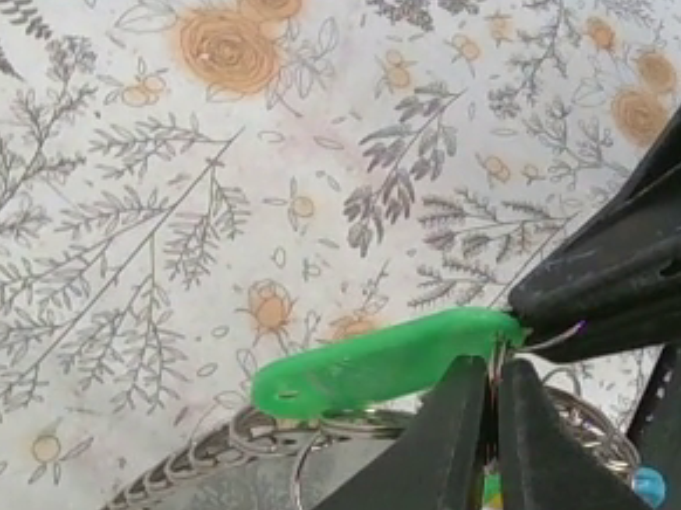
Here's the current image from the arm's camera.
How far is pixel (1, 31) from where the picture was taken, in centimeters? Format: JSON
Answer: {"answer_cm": 36.4}
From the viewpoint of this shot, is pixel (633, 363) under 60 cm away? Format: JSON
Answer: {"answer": true}
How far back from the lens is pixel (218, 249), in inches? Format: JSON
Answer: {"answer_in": 14.0}
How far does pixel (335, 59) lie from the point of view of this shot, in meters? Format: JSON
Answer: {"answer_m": 0.413}
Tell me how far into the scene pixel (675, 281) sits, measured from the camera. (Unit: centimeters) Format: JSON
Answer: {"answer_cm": 13.4}
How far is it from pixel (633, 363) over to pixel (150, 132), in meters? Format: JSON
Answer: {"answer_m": 0.225}
